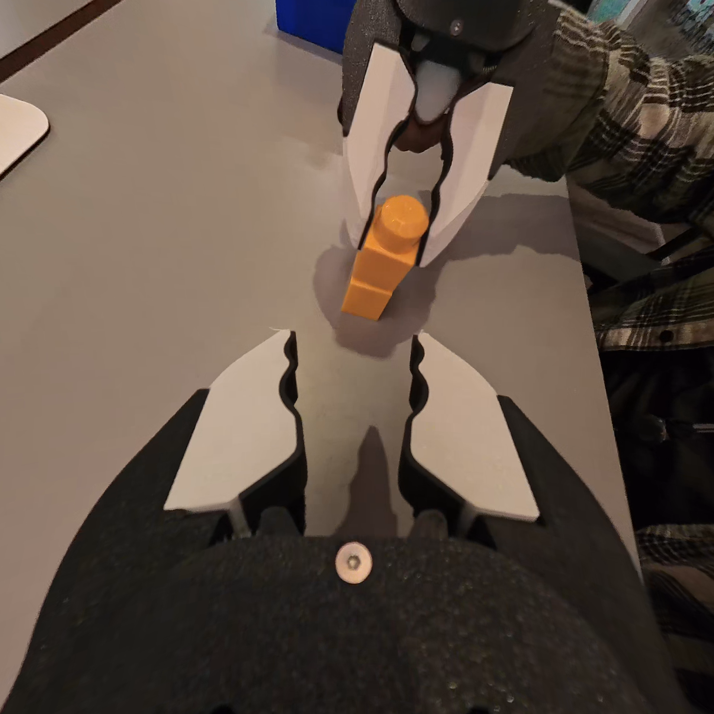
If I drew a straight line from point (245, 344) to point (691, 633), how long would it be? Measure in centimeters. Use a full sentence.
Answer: A string stretched from point (245, 344) to point (691, 633) would measure 43.9 centimeters.
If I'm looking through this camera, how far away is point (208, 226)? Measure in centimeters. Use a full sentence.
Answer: From the viewpoint of this photo, point (208, 226) is 24.6 centimeters away.
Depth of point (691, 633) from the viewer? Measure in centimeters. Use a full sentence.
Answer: From the viewpoint of this photo, point (691, 633) is 25.4 centimeters away.
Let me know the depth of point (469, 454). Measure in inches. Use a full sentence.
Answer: The z-distance from the camera to point (469, 454) is 2.9 inches.
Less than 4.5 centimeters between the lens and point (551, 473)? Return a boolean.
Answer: False
